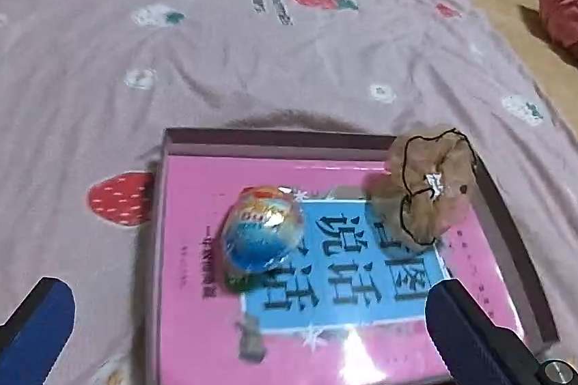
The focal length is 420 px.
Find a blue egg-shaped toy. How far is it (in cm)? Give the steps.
Position in the image: (264, 229)
Opposite edges: (257, 186), (262, 273)
Apparent size = √((262 - 257)² + (273 - 186)²) = 87 px
Real size ≈ 6.1 cm
Depth = focal length × real size / apparent size = 420 × 6.1 / 87 = 29.4 cm
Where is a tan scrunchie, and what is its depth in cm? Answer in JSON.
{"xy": [432, 188], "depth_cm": 33.4}
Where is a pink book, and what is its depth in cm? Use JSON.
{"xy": [193, 341], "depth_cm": 25.9}
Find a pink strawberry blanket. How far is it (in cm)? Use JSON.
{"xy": [56, 102], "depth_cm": 39.5}
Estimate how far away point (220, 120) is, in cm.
40.5
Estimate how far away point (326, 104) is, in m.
0.443
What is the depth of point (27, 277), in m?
0.265
